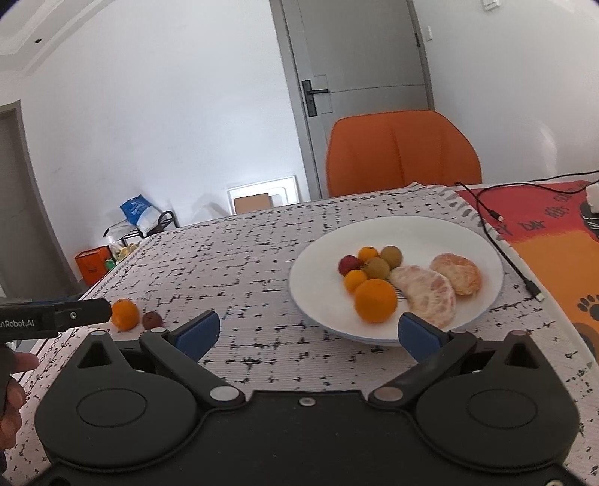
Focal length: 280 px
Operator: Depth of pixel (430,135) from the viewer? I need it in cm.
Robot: approx. 75.0 cm
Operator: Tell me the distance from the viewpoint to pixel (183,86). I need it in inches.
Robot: approx. 59.0 in
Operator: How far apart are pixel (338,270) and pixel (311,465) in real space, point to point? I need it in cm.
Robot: approx. 26.5 cm
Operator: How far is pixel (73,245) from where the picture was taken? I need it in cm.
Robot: approx. 208.6 cm
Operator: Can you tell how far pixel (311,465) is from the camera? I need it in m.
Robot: approx. 0.037 m
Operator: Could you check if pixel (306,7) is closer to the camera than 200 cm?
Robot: yes
